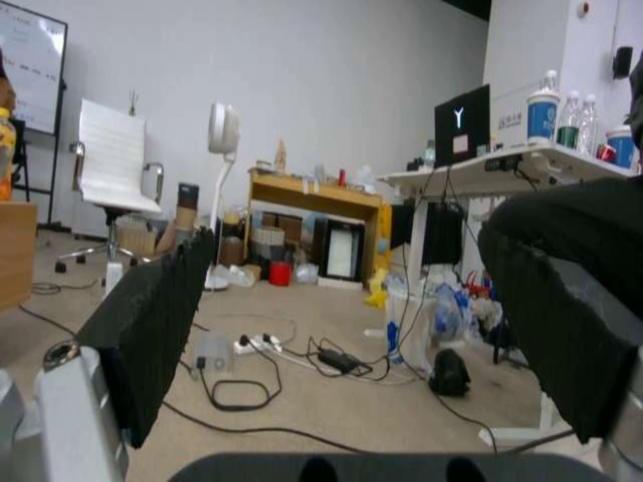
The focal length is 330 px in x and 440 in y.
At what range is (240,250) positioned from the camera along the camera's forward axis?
292.3 centimetres

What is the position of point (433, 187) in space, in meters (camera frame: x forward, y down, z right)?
(1.810, -0.215, 0.611)

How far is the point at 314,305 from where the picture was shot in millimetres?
2363

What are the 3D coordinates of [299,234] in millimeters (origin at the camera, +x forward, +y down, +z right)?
(3808, -37, -272)

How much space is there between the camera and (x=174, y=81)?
12.075 ft

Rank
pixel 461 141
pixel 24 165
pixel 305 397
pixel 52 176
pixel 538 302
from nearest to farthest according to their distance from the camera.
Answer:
pixel 538 302 → pixel 305 397 → pixel 461 141 → pixel 24 165 → pixel 52 176

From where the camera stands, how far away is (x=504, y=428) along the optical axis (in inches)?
43.86

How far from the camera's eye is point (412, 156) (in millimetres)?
4715

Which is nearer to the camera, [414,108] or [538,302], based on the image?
[538,302]

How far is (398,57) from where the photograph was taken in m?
4.609

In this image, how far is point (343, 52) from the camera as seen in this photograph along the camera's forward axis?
433.3 cm

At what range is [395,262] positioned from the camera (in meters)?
3.850

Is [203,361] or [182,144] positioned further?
[182,144]

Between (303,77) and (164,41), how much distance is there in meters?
1.608

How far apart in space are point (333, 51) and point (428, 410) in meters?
3.867

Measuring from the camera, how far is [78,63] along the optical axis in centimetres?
338.4

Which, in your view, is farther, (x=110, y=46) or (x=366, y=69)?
(x=366, y=69)

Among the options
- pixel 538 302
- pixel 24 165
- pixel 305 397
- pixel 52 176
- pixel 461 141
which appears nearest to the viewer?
pixel 538 302

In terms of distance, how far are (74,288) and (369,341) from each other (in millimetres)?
1646

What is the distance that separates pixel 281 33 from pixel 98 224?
2645 millimetres

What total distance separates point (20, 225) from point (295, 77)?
350.0 centimetres

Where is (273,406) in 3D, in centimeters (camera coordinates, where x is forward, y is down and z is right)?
(105.0, 40.4, -15.7)

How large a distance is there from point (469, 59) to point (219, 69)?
370.6 cm
